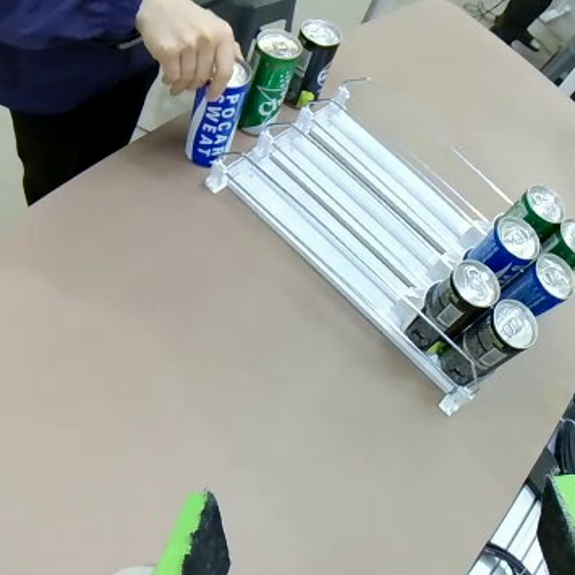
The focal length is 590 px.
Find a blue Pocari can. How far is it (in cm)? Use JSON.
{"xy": [509, 248], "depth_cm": 56.4}
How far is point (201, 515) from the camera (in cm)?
12.8
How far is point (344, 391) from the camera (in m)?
0.600
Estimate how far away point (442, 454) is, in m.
0.608
